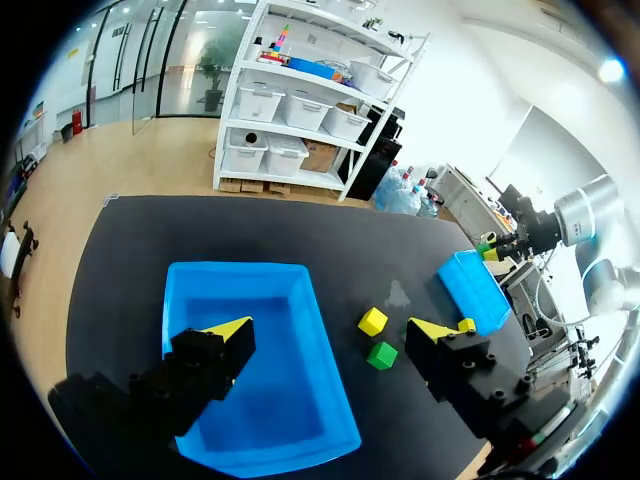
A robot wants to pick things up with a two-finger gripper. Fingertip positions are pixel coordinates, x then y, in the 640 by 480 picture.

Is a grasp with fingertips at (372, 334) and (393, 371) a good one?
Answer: No

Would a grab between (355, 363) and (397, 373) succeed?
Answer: No

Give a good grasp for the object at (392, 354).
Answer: [[356, 355], [398, 364]]

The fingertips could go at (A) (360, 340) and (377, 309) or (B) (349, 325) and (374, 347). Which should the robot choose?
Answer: A

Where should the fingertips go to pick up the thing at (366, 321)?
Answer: [[356, 314], [381, 333]]

